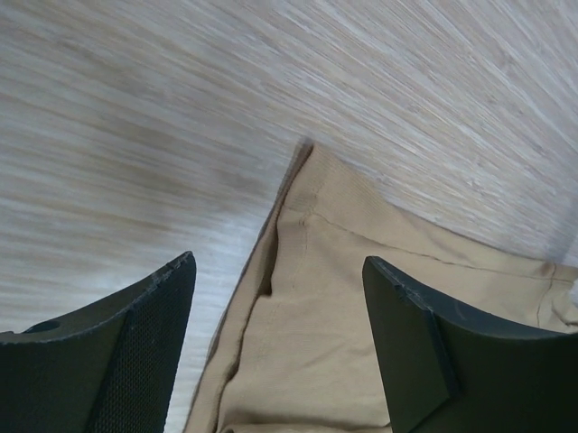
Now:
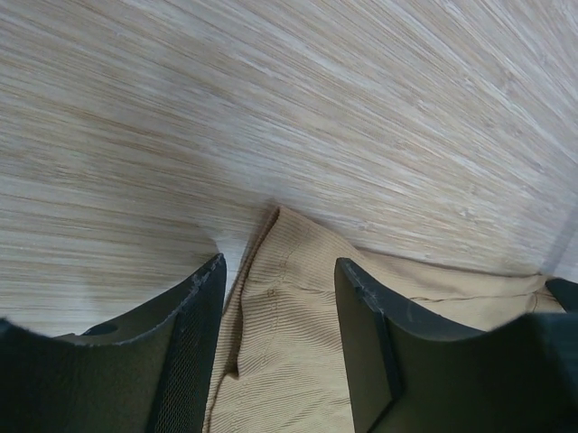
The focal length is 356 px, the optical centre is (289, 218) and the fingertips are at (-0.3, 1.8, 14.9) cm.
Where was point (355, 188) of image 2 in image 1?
[374, 142]
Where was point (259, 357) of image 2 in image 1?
[289, 281]
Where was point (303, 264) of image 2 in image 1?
[331, 200]
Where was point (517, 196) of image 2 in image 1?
[520, 174]
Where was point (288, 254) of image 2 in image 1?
[318, 189]
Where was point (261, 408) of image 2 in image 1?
[286, 340]
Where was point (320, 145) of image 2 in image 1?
[345, 98]
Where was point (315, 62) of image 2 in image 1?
[344, 26]
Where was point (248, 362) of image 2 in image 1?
[280, 282]
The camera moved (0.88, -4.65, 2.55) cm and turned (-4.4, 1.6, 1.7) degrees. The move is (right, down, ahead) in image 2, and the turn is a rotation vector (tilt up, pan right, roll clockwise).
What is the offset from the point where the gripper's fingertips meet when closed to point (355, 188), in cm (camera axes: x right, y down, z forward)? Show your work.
Same point in image 1: (374, 142)
Lens distortion: small
With the camera's turn undone = (374, 142) rotated by (4.4, -1.6, -1.7) degrees = (362, 111)
Shift in y = 111 − 188 = -77 px
Pixels from centre = 111 − 218 = -107 px
Depth = (focal length × move down − pixels from centre × move ahead) / shift = (356 × (-4.65) − (-107) × 2.55) / (-77) = (-1655.4 − (-272.85)) / (-77) = -1382.55 / (-77) = 18.0 cm
Right of the camera = (x − centre x) × depth / focal length = (355 − 289) × 18.0 / 356 = 3.3 cm
Down from the camera = (y − centre y) × depth / focal length = (188 − 218) × 18.0 / 356 = -1.5 cm
Offset = (right, down, depth) − fingertips = (3.3, -1.5, 18.0) − (-0.3, 1.8, 14.9) = (3.6, -3.3, 3.1) cm
Would closing now pinch that exact spot? no
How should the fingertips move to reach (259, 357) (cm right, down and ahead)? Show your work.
Same point in image 1: (289, 281)
Lens distortion: small
With the camera's turn undone = (289, 281) rotated by (4.4, -1.6, -1.7) degrees = (281, 253)
Shift in y = 253 − 357 = -104 px
Pixels from centre = 253 − 218 = 35 px
Depth = (focal length × move down − pixels from centre × move ahead) / shift = (356 × (-4.65) − 35 × 2.55) / (-104) = (-1655.4 − 89.25) / (-104) = -1744.65 / (-104) = 16.8 cm
Right of the camera = (x − centre x) × depth / focal length = (259 − 289) × 16.8 / 356 = -1.4 cm
Down from the camera = (y − centre y) × depth / focal length = (357 − 218) × 16.8 / 356 = 6.6 cm
Offset = (right, down, depth) − fingertips = (-1.4, 6.6, 16.8) − (-0.3, 1.8, 14.9) = (-1.1, 4.8, 1.9) cm
Would closing now pinch that exact spot? no
